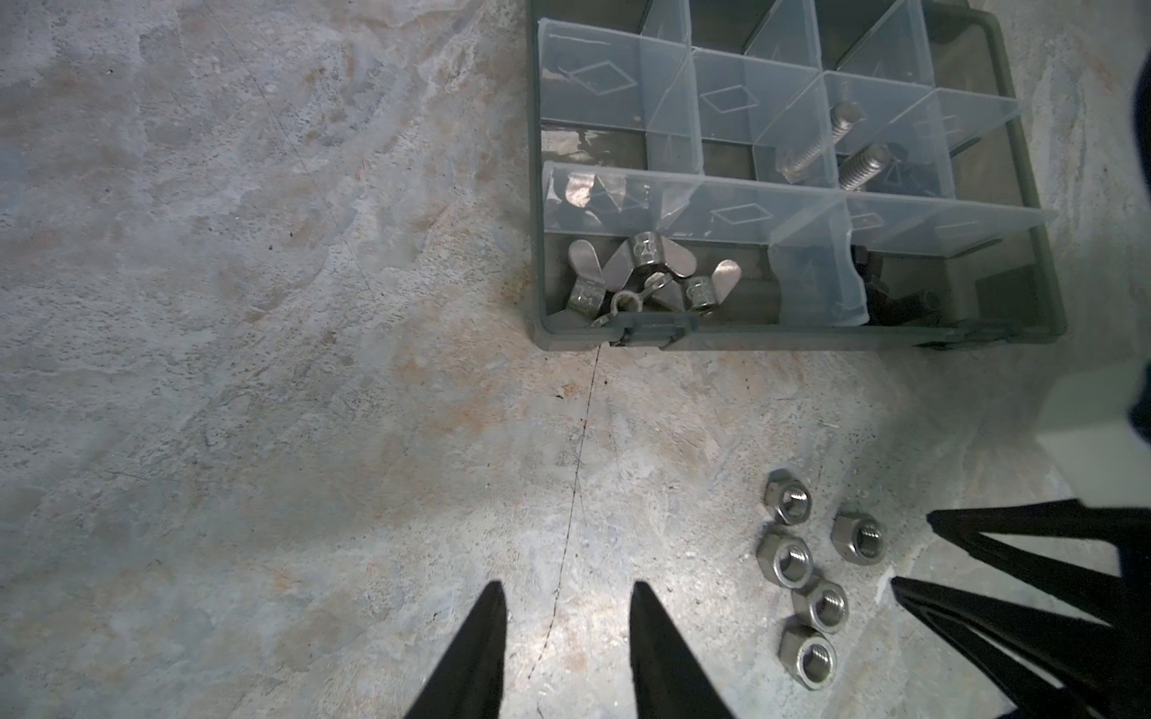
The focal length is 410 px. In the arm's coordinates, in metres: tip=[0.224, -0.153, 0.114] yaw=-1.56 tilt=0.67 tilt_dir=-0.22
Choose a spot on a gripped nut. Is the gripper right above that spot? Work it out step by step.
Gripped nut: at (785, 558)
Going straight down, the gripper lands at: (523, 521)
Gap right in the picture ≈ 0.143 m
Gap up in the picture ≈ -0.023 m
Picture right, in the arm's axes = (cos(yaw), sin(yaw)) = (cos(-1.56), sin(-1.56)) = (0.011, -1.000)
Picture up, in the arm's axes = (-sin(yaw), cos(yaw)) = (1.000, 0.011)
Move = gap right × picture right + gap up × picture up = 0.143 × (0.011, -1.000) + (-0.023) × (1.000, 0.011) = (-0.021, -0.143) m
New position = tip + move = (0.224, -0.153) + (-0.021, -0.143) = (0.203, -0.296) m
Length of the move = √((-0.021)² + (-0.143)²) = 0.145 m
Lined up (within 0.02 m)? 0.145 ≥ 0.02, so no
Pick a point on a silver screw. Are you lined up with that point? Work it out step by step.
Silver screw: at (869, 160)
Going straight down, the gripper lands at: (523, 521)
Gap right in the picture ≈ 0.175 m
Gap up in the picture ≈ 0.172 m
Picture right, in the arm's axes = (cos(yaw), sin(yaw)) = (cos(-1.56), sin(-1.56)) = (0.011, -1.000)
Picture up, in the arm's axes = (-sin(yaw), cos(yaw)) = (1.000, 0.011)
Move = gap right × picture right + gap up × picture up = 0.175 × (0.011, -1.000) + 0.172 × (1.000, 0.011) = (0.174, -0.173) m
New position = tip + move = (0.224, -0.153) + (0.174, -0.173) = (0.398, -0.326) m
Length of the move = √(0.174² + (-0.173)²) = 0.245 m
Lined up (within 0.02 m)? 0.245 ≥ 0.02, so no
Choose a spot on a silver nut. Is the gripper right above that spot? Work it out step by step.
Silver nut: at (857, 532)
Going straight down, the gripper lands at: (523, 521)
Gap right in the picture ≈ 0.188 m
Gap up in the picture ≈ -0.011 m
Picture right, in the arm's axes = (cos(yaw), sin(yaw)) = (cos(-1.56), sin(-1.56)) = (0.011, -1.000)
Picture up, in the arm's axes = (-sin(yaw), cos(yaw)) = (1.000, 0.011)
Move = gap right × picture right + gap up × picture up = 0.188 × (0.011, -1.000) + (-0.011) × (1.000, 0.011) = (-0.009, -0.188) m
New position = tip + move = (0.224, -0.153) + (-0.009, -0.188) = (0.215, -0.341) m
Length of the move = √((-0.009)² + (-0.188)²) = 0.188 m
Lined up (within 0.02 m)? 0.188 ≥ 0.02, so no
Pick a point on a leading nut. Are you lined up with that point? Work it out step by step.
Leading nut: at (785, 495)
Going straight down, the gripper lands at: (523, 521)
Gap right in the picture ≈ 0.146 m
Gap up in the picture ≈ 0.008 m
Picture right, in the arm's axes = (cos(yaw), sin(yaw)) = (cos(-1.56), sin(-1.56)) = (0.011, -1.000)
Picture up, in the arm's axes = (-sin(yaw), cos(yaw)) = (1.000, 0.011)
Move = gap right × picture right + gap up × picture up = 0.146 × (0.011, -1.000) + 0.008 × (1.000, 0.011) = (0.010, -0.146) m
New position = tip + move = (0.224, -0.153) + (0.010, -0.146) = (0.234, -0.299) m
Length of the move = √(0.010² + (-0.146)²) = 0.146 m
Lined up (within 0.02 m)? 0.146 ≥ 0.02, so no
